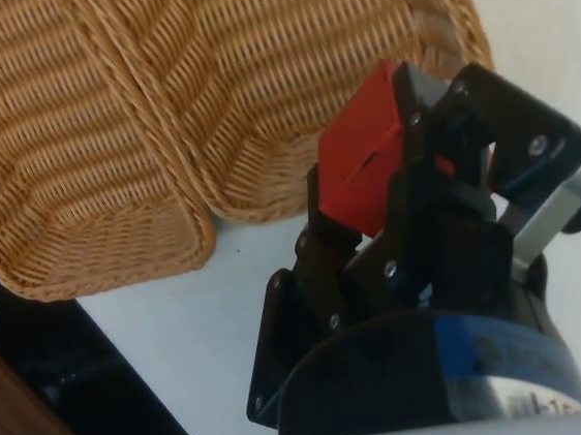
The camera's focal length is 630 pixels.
Check whether the surface at <212, 260> lies at a greater depth than the surface at <366, 54>. Yes
Give me the range from the camera to the surface at <166, 364>. 61.9 centimeters
Tell me the distance from the viewpoint to the surface at <222, 361>. 60.0 centimeters
Distance from camera to the surface at <22, 267> minus distance to the surface at <436, 39>: what is it? 14.4 centimeters
what is distance of the surface at <28, 73> to the camera 45.4 centimeters
how far the surface at <366, 54> from the surface at <22, 267> 31.8 centimeters
